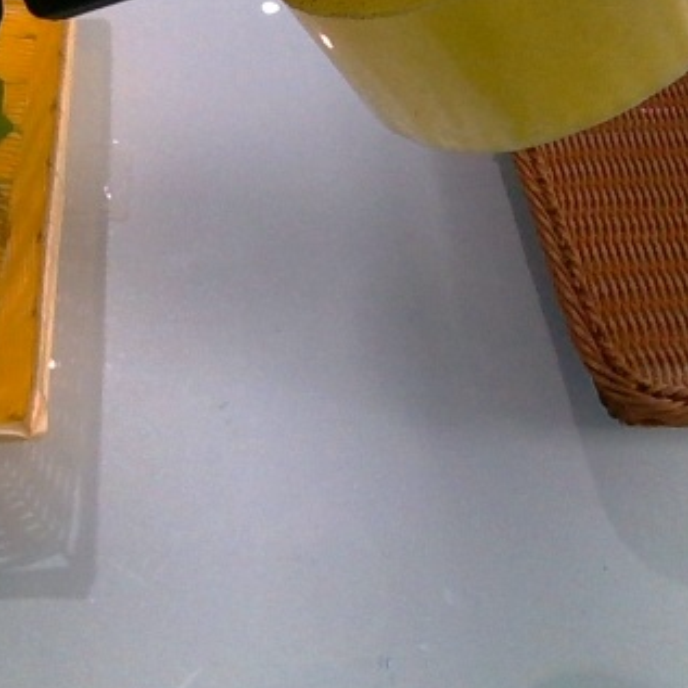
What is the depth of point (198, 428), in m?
0.43
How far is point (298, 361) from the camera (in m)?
0.46
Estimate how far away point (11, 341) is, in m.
0.41
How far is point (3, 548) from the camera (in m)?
0.39
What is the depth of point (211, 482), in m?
0.43
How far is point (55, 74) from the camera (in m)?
0.51
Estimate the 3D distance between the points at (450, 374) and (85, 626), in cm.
23.8
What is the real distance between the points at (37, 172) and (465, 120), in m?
0.32
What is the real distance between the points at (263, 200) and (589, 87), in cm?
35.6
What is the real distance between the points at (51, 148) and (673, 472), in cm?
36.8
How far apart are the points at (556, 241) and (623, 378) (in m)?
0.08
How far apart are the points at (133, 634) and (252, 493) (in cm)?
9.2
